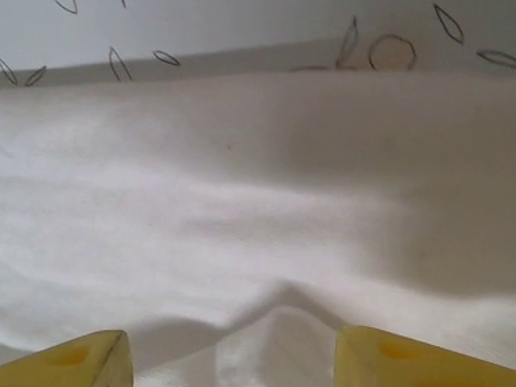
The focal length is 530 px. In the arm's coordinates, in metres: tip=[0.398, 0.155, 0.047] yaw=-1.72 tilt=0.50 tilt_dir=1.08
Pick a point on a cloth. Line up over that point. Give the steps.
Cloth: pixel (227, 219)
Where the gripper would land: (298, 267)
Error right in the picture: about -0.019 m
Error up in the picture: about 0.009 m
Picture right, in the arm's axes = (cos(yaw), sin(yaw)) = (cos(-1.72), sin(-1.72)) = (-0.149, -0.989)
Picture up, in the arm's axes = (-sin(yaw), cos(yaw)) = (0.989, -0.149)
Move = error right * picture right + error up * picture up = -0.019 * (-0.149, -0.989) + 0.009 * (0.989, -0.149) = (0.012, 0.017) m
New position = tip + move = (0.398, 0.155) + (0.012, 0.017) = (0.410, 0.172) m
Distance to move = sqrt(0.012^2 + 0.017^2) = 0.021 m
Lined up before moving (within 0.02 m)? 0.021 >= 0.02, so no
